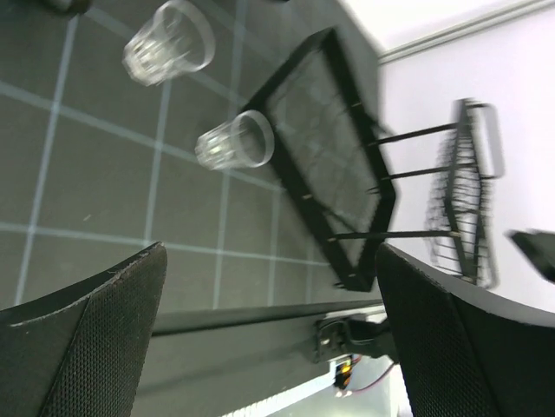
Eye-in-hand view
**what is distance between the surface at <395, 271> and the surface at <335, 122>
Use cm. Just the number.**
62.7

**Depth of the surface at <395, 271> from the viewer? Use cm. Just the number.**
12.8

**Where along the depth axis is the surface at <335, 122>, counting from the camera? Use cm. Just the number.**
71.5

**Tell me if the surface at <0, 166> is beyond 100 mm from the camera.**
Yes

